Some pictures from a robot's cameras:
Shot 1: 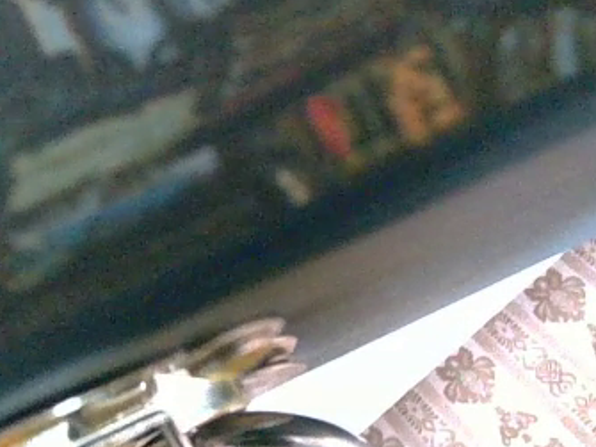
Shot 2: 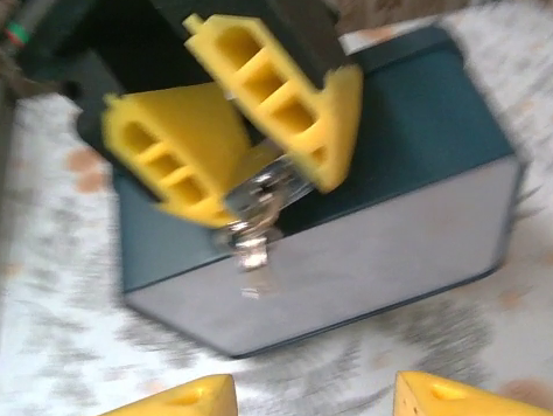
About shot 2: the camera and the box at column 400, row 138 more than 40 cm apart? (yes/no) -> no
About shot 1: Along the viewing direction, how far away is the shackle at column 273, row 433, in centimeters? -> 7.0 cm
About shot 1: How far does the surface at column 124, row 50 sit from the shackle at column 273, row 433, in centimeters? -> 4.1 cm
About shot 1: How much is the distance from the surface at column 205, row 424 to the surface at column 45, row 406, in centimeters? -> 2.1 cm
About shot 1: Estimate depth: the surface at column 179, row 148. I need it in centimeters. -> 4.8 cm
